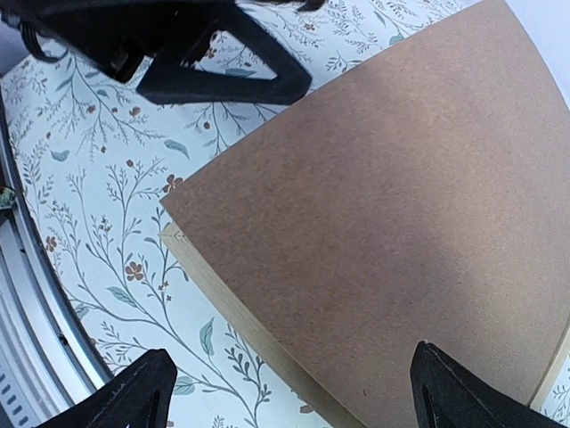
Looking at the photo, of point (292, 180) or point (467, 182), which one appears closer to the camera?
point (292, 180)

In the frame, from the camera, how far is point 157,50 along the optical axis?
12.4 centimetres

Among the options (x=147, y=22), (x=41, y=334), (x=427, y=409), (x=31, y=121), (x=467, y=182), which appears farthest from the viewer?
(x=31, y=121)

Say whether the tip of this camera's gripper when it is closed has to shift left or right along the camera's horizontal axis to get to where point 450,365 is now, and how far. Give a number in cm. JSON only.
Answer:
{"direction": "right", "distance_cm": 4.7}

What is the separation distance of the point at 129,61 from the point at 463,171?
0.609ft

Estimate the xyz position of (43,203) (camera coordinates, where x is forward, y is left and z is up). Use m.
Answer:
(0.223, 0.231, 0.008)

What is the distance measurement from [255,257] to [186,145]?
18.1cm

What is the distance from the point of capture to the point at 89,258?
0.697ft

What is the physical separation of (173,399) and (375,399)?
149 mm

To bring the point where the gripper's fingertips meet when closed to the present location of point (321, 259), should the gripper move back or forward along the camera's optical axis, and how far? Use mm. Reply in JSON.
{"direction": "forward", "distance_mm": 23}

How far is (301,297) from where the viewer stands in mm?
112

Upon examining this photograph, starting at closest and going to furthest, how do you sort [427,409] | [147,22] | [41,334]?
[427,409]
[147,22]
[41,334]

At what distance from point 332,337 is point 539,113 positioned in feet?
0.84

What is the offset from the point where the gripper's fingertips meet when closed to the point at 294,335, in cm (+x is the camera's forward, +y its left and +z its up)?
(1.6, -0.2, 0.5)

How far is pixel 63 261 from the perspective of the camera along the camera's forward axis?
0.21 metres

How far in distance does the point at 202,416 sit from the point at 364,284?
16.2 centimetres

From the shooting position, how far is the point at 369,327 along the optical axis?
12.0 centimetres

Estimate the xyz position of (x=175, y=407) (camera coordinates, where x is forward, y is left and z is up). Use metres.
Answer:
(0.181, 0.082, -0.143)

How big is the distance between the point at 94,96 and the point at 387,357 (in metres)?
0.35

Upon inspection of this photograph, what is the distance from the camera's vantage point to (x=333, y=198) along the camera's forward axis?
0.12 metres

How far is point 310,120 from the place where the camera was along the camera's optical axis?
0.397 ft

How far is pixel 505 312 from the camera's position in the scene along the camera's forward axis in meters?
0.15

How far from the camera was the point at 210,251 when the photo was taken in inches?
4.02

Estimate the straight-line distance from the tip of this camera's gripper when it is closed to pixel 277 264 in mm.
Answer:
38

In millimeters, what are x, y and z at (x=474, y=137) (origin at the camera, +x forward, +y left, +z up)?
(156, -114, 45)

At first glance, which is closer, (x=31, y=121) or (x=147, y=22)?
(x=147, y=22)

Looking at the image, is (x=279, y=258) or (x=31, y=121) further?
(x=31, y=121)
